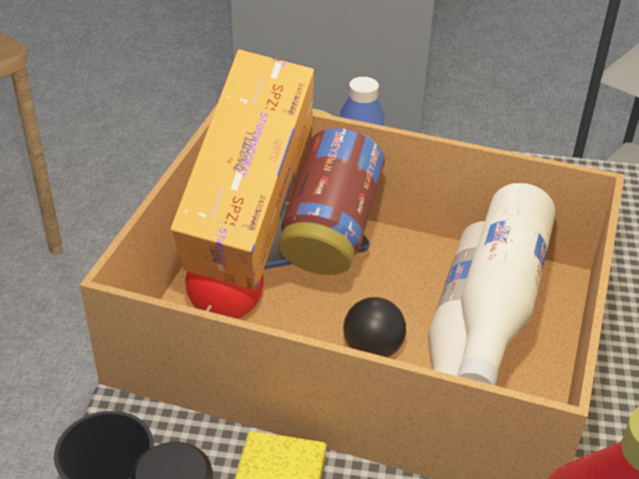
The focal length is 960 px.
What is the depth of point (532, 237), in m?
0.834
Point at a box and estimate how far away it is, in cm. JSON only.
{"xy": [245, 170], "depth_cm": 78.2}
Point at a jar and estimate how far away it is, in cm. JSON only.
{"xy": [331, 202], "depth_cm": 83.8}
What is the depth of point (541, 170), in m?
0.913
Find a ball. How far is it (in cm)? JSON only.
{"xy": [374, 326], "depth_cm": 83.4}
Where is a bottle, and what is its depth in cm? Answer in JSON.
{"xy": [504, 276], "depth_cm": 78.7}
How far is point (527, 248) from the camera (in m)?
0.820
